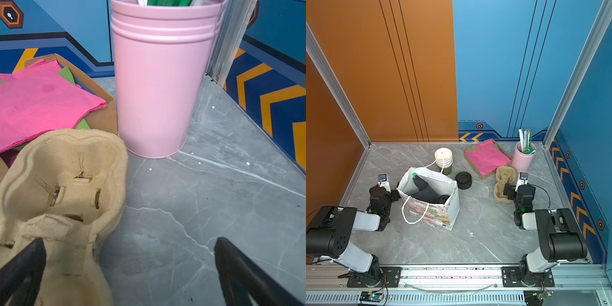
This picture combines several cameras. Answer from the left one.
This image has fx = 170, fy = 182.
1. Is the gripper going to be short of the pulp carrier at (63, 185) even after moving 2 inches in the direction it points? Format: JSON
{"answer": true}
2. Should the TCP slide left or right to align with the pulp carrier at (63, 185)? Format: JSON
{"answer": "left"}
